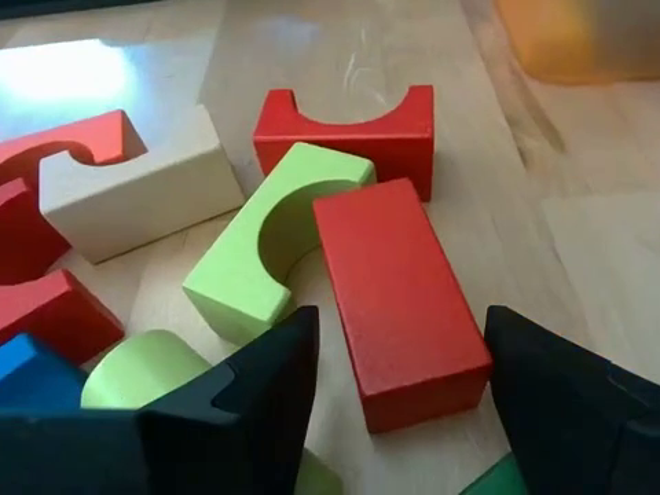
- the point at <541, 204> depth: 15.4 centimetres
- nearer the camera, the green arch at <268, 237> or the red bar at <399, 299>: the red bar
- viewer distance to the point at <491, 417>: 11.4 centimetres
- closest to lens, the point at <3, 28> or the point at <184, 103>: the point at <184, 103>
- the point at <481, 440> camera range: 11.1 centimetres
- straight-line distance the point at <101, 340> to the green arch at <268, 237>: 6.2 centimetres
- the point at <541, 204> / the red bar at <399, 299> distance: 8.1 centimetres
